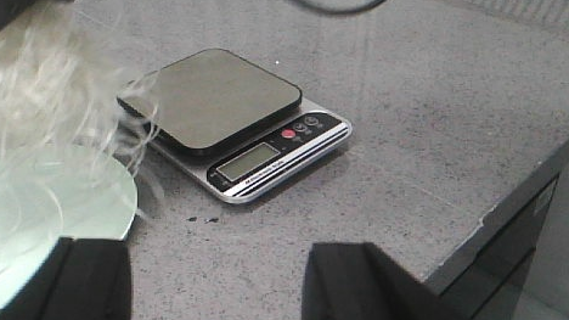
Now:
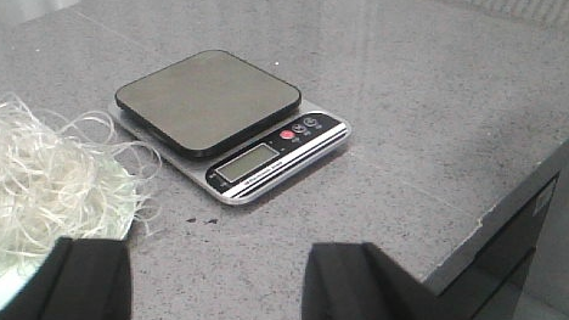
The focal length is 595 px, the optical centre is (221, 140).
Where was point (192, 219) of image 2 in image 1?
[193, 218]
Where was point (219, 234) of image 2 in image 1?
[220, 233]
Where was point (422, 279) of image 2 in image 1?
[423, 278]
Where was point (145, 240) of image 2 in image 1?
[146, 239]
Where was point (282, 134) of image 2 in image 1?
[283, 133]
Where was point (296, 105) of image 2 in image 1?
[296, 104]
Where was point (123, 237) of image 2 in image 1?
[123, 237]
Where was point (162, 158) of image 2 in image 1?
[162, 157]
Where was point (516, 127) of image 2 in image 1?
[517, 126]
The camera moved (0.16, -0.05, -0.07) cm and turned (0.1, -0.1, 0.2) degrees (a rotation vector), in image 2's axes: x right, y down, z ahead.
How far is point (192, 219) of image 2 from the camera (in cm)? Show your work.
Match in image 1: (193, 218)
Lens distortion: small
With the camera's turn undone = (193, 218) rotated by (-0.1, 0.1, -0.2) degrees = (194, 219)
Shift in x = 194 − 192 = 2 px, too small to triangulate
Estimated depth ≈ 47.3 cm
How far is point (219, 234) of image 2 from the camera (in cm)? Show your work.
Match in image 1: (220, 233)
Lens distortion: small
With the camera's turn undone = (220, 233) rotated by (-0.1, 0.1, -0.2) degrees = (221, 234)
Shift in x = 221 − 219 = 2 px, too small to triangulate
Estimated depth ≈ 45.8 cm
